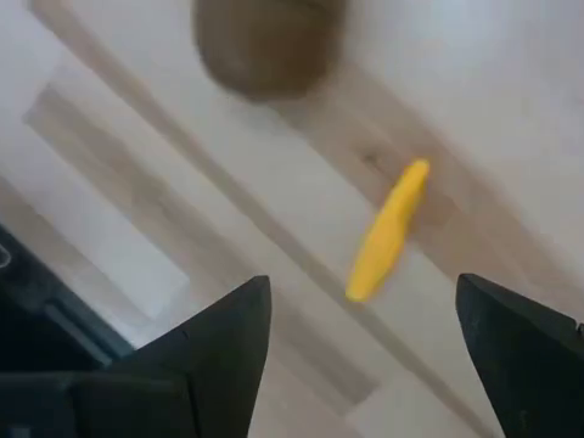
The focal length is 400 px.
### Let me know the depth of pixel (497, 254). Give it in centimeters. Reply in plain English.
From where the picture was taken, pixel (497, 254) is about 16.1 centimeters away.

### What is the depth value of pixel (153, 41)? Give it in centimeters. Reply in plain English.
Measured from the camera, pixel (153, 41) is 17.5 centimeters away.

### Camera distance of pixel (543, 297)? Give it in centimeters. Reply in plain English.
The distance between the lens and pixel (543, 297) is 16.0 centimeters.

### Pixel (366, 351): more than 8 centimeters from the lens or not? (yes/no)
yes

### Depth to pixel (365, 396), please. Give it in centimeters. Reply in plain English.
Pixel (365, 396) has a depth from the camera of 18.8 centimeters.

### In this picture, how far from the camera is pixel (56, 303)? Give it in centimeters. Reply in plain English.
Pixel (56, 303) sits 21.6 centimeters from the camera.

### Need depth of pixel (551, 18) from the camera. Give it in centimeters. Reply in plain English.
In this image, the depth of pixel (551, 18) is roughly 13.8 centimeters.

